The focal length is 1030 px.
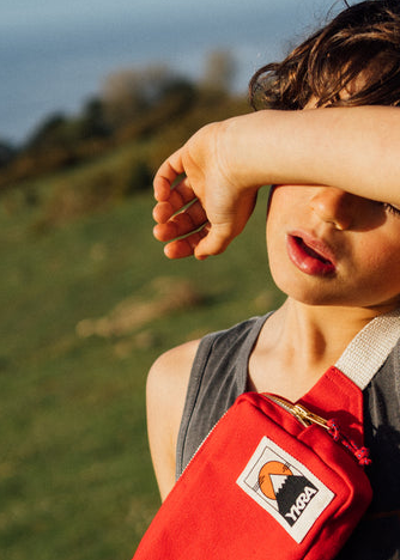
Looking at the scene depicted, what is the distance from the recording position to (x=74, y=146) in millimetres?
51287

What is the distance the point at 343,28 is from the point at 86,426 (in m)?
14.5

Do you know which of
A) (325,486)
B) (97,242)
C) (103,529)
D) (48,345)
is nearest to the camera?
(325,486)

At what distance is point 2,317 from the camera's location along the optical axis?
84.4 feet

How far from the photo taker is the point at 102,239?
96.8 feet

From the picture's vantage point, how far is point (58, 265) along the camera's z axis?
2859cm

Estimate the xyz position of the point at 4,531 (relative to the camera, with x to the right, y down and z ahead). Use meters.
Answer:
(-2.33, 3.01, 12.54)

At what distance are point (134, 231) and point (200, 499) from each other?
27556 millimetres

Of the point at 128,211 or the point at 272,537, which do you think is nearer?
the point at 272,537

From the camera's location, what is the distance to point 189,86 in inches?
2147

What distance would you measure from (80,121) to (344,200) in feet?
177

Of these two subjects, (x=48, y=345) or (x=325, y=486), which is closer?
(x=325, y=486)

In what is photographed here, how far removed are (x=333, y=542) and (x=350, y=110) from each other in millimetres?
673

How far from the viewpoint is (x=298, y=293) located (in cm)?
176

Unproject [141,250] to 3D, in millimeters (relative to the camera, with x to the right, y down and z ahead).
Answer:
(-1495, -763, 26948)

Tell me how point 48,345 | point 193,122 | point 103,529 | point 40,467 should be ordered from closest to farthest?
point 103,529 → point 40,467 → point 48,345 → point 193,122

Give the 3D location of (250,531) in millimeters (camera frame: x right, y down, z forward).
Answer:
(84, 415, 1702)

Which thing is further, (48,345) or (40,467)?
(48,345)

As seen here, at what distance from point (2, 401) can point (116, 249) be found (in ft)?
30.9

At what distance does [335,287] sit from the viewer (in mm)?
1726

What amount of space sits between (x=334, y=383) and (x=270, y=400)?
118 millimetres

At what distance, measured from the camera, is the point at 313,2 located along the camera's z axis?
2.20 meters

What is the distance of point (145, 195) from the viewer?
33.2 metres
